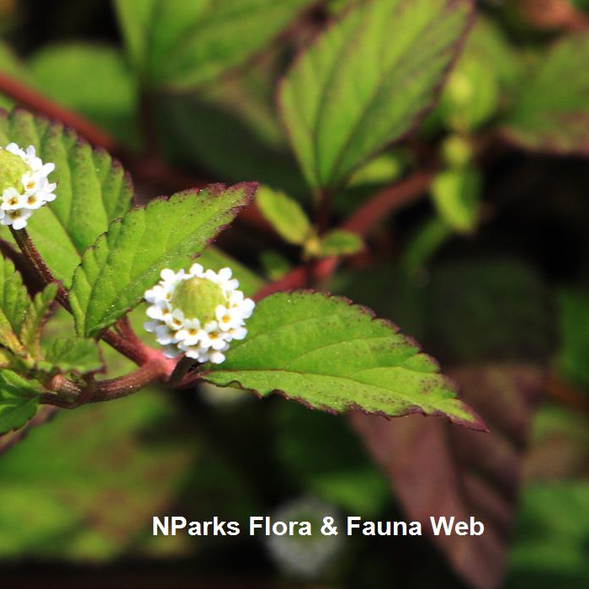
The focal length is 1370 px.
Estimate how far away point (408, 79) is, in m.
0.164
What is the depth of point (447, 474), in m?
0.179
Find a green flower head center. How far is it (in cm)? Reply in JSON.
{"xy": [198, 299], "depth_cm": 12.1}
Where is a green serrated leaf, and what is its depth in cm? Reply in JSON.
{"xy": [337, 361], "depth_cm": 13.0}
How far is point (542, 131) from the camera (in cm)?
19.1
